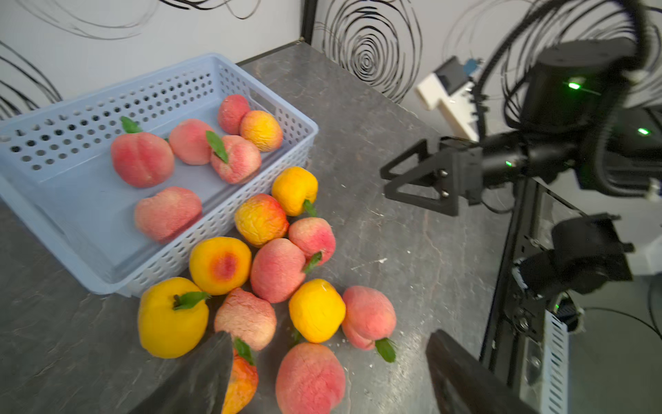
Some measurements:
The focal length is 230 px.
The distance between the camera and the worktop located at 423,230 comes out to 0.44 m.
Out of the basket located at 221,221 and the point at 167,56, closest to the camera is the basket located at 221,221.
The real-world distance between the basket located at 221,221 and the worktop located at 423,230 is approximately 0.35 m.
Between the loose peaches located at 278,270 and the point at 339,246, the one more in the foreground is the loose peaches located at 278,270.
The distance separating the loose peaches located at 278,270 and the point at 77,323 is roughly 0.23 m.
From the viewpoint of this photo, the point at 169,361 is 0.26 m away.
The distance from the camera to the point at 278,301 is 0.29 m.
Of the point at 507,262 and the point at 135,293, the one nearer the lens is the point at 135,293.
